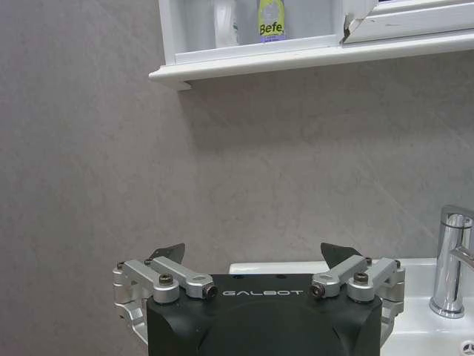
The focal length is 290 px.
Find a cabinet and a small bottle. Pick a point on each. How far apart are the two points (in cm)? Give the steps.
Cabinet: pixel (244, 64), depth ≈ 43.9 cm
Small bottle: pixel (269, 18), depth ≈ 46.4 cm
Difference across the image ≈ 9.3 cm
Depth difference = 46.4 − 43.9 = 2.5 cm
Total distance = √(difference across the image² + depth difference²) = √(9.3² + 2.5²) = 9.6 cm
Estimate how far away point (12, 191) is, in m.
0.665
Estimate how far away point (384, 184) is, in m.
0.552
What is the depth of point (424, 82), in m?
0.511
